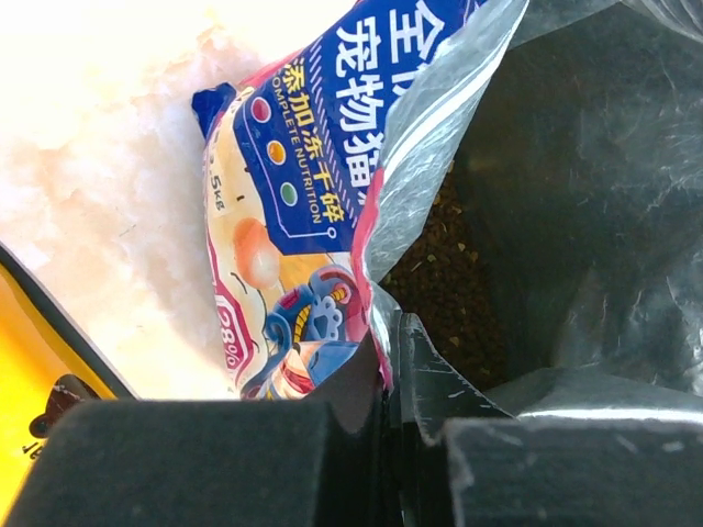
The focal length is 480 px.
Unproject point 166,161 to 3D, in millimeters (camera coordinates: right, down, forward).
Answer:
(-127, -70, 341)

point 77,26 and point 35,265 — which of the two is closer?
point 35,265

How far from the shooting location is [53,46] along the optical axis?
0.31 meters

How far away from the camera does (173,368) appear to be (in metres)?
0.33

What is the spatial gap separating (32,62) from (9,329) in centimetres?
16.5

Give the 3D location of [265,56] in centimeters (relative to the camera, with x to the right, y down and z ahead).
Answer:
(-7.0, -17.0, 39.5)

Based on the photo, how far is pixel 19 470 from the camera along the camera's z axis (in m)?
0.24

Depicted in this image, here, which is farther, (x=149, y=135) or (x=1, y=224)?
(x=149, y=135)

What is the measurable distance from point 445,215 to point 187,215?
0.616 feet

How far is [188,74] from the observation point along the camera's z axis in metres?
0.36

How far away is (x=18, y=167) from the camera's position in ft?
0.96

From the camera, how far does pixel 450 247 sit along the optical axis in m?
0.36

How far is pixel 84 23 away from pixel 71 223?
132 millimetres

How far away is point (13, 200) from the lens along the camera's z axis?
0.29m

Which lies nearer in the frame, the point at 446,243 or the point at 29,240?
the point at 29,240

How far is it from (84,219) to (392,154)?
268 millimetres

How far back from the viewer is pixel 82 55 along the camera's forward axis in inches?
12.58
